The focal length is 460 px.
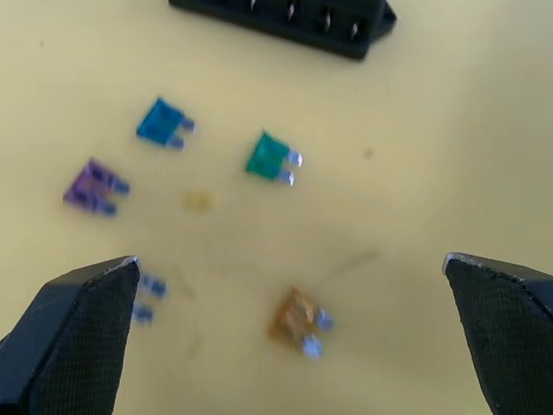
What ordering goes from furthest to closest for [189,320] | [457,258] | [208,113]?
1. [208,113]
2. [189,320]
3. [457,258]

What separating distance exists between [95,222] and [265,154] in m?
0.068

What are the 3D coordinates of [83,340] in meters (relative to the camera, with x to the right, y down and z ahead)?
(-0.030, 0.021, 0.069)

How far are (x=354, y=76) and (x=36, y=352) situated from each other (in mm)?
184

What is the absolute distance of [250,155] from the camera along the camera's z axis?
183 mm

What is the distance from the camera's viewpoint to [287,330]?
151mm

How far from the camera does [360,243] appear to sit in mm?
169

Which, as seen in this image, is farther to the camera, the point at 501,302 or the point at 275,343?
the point at 275,343

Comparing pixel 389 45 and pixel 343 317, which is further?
pixel 389 45

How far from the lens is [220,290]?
0.155 metres

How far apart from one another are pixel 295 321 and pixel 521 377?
0.084 m

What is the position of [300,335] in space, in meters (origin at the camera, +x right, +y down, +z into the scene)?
(0.008, 0.042, 0.151)

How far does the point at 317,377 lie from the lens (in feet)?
0.470

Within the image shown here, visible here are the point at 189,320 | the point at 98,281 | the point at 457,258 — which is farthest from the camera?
the point at 189,320

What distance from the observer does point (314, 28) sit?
20.4 cm

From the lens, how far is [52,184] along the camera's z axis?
0.164 metres

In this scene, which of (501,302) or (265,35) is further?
(265,35)

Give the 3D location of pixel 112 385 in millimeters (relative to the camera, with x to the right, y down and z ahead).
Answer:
(-30, 33, 81)

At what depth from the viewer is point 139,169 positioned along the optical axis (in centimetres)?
17.2

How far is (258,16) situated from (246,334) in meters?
0.134

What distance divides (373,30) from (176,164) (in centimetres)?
10.6

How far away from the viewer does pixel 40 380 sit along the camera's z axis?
5.7 cm

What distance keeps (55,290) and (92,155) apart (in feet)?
0.366
